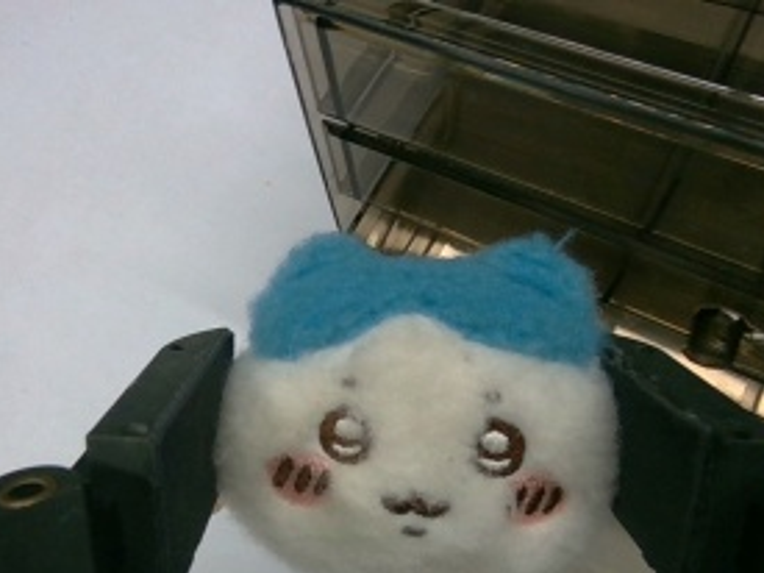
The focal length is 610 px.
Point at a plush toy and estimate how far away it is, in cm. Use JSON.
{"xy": [415, 443], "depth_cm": 6.6}
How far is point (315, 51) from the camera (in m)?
0.12
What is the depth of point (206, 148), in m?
0.24
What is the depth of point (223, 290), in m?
0.21
